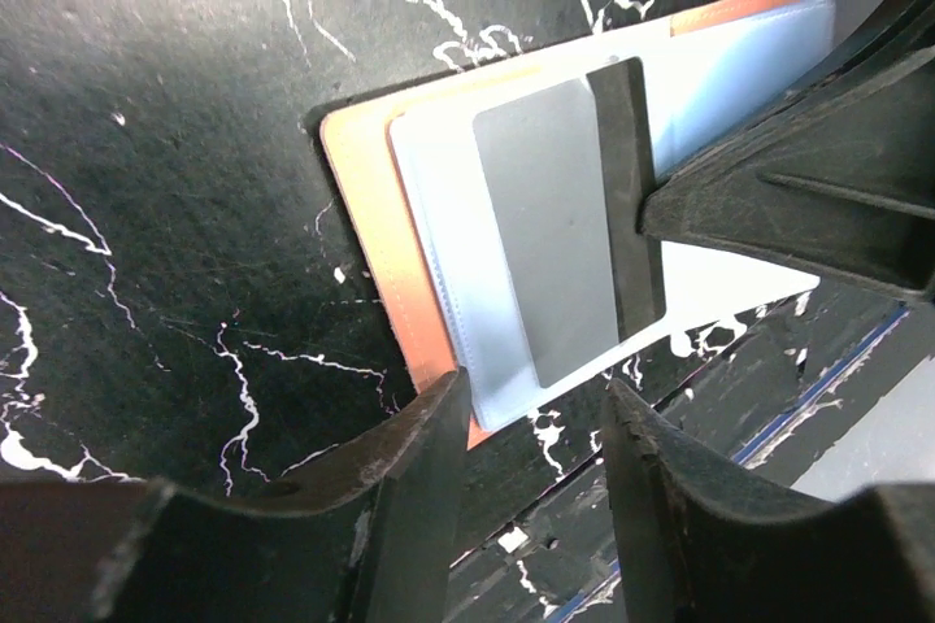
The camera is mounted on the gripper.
In this gripper-camera shot, is the silver-grey credit card near (x=552, y=227) positioned within 1 inch of the fingertips, measured point to point?
No

Consider the silver-grey credit card near (x=552, y=227). Is the card holder near (x=370, y=209) to its right or its left in the image?
left

Can you tell me whether moving the gripper 0.4 inches forward would bring its fingertips beyond the card holder near (x=370, y=209)?
No

